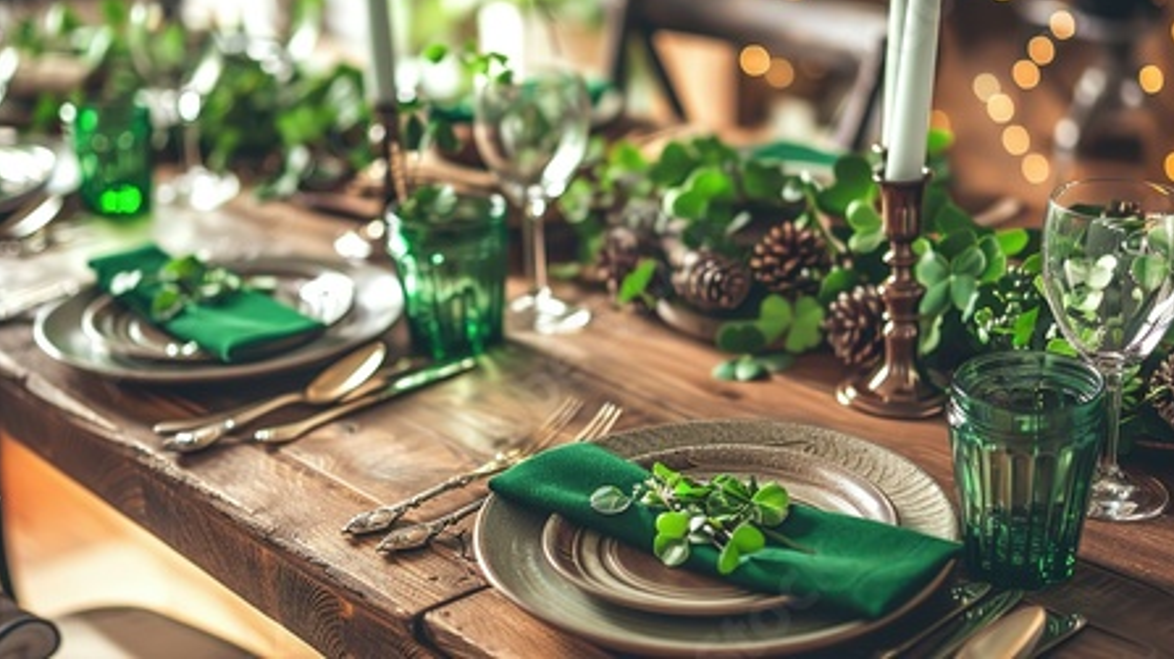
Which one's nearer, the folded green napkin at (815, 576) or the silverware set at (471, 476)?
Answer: the folded green napkin
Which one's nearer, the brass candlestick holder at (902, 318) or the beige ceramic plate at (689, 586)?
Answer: the beige ceramic plate
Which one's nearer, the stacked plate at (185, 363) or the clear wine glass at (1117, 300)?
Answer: the clear wine glass
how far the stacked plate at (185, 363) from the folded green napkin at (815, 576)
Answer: 545mm
